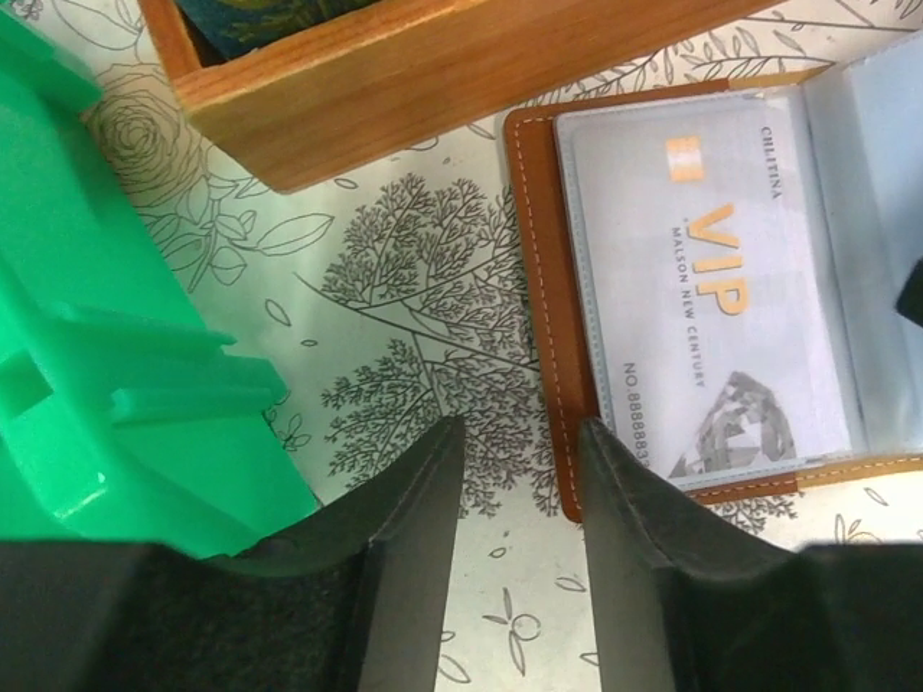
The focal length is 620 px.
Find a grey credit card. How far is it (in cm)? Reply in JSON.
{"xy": [713, 317], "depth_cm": 15.7}
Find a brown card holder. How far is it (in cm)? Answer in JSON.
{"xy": [530, 137], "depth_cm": 15.8}
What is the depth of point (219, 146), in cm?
12.3
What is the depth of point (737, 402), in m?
0.155
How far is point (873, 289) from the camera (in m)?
0.148
